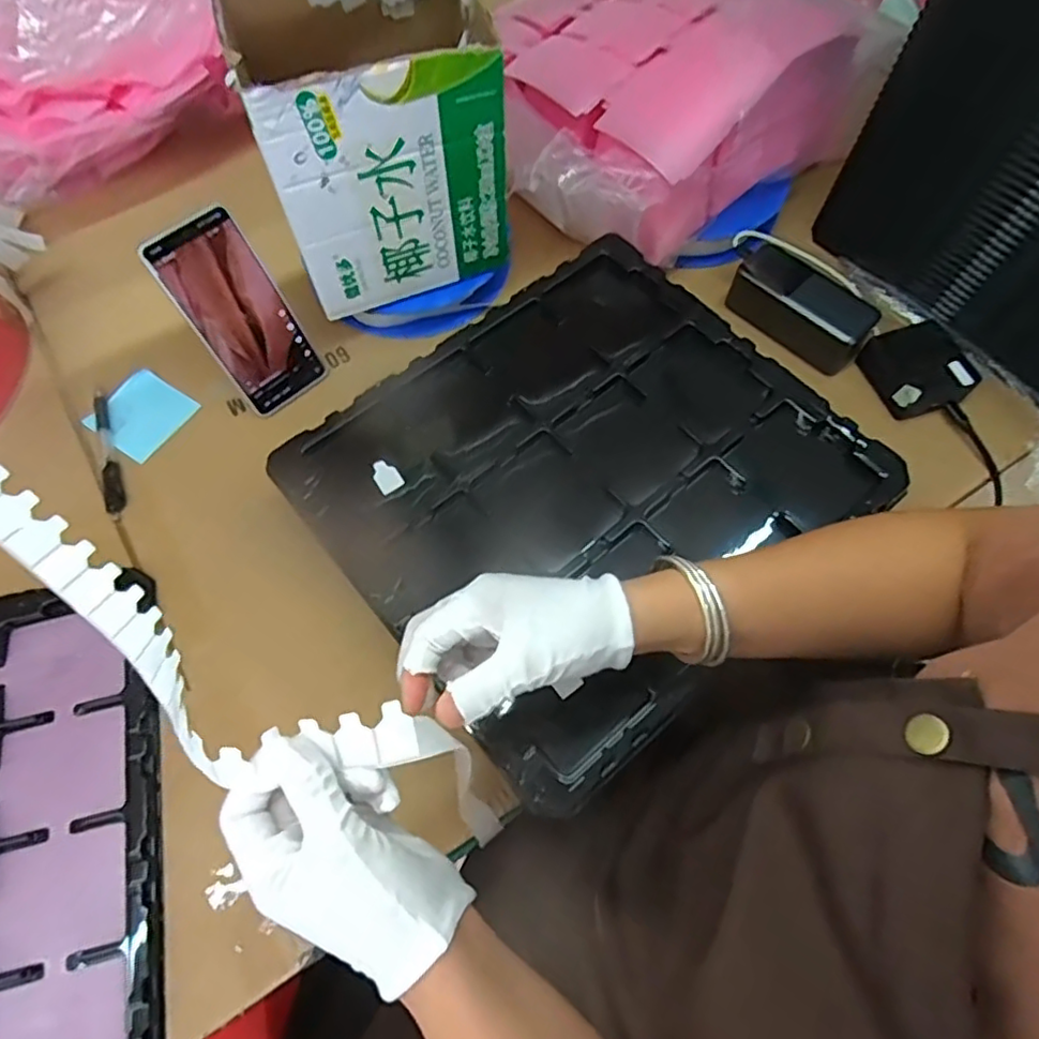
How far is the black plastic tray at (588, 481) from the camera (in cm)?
51.7
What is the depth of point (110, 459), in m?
0.585
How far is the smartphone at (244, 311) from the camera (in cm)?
56.1
